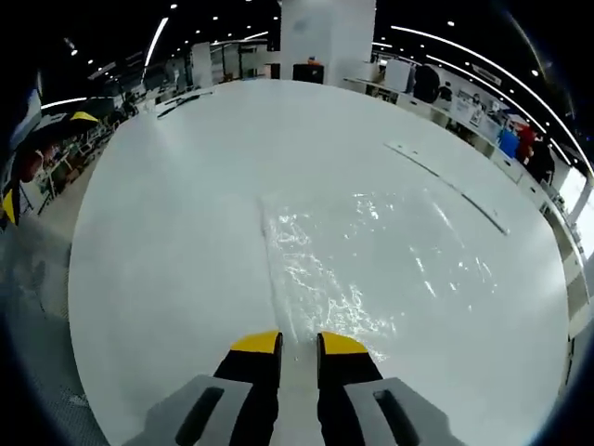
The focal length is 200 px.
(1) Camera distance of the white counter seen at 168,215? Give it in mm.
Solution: Approx. 189 mm
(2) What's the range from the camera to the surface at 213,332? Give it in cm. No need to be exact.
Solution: Approx. 12 cm
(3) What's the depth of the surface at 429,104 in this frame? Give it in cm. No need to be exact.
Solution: Approx. 128 cm
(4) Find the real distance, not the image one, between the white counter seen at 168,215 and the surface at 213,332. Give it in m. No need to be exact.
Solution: Approx. 0.15 m
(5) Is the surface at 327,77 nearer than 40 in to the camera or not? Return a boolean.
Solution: False
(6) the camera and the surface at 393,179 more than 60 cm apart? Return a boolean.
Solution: False
